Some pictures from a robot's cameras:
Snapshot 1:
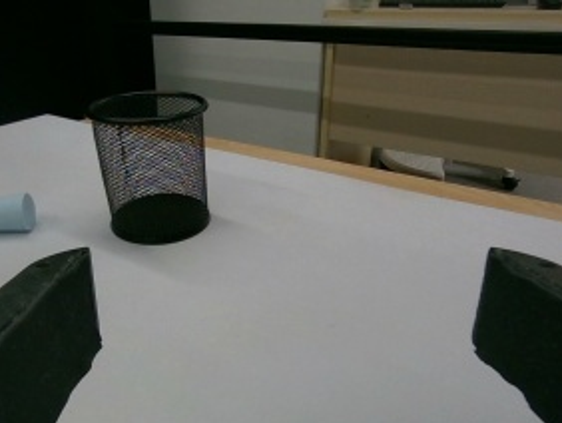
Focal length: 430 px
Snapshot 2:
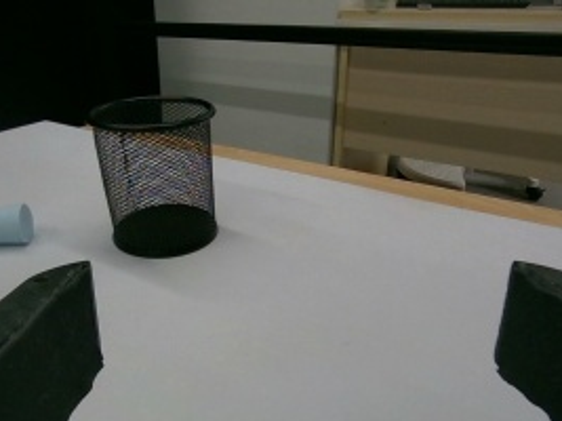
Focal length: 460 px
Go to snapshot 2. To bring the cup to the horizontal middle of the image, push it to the right.
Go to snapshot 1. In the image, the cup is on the left.
